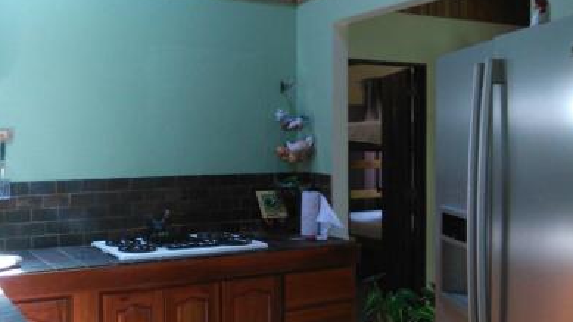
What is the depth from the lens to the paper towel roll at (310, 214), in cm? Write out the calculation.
Opposite edges: (311, 190), (308, 237)
True size parallel to the image plane ≈ 27.5 cm
Size in the image = √((311 − 308)² + (237 − 190)²) = 47 px
Focal length ≈ 660 px
Depth = focal length × true size ÷ size in the image = 660 × 27.5 ÷ 47 = 386.2 cm
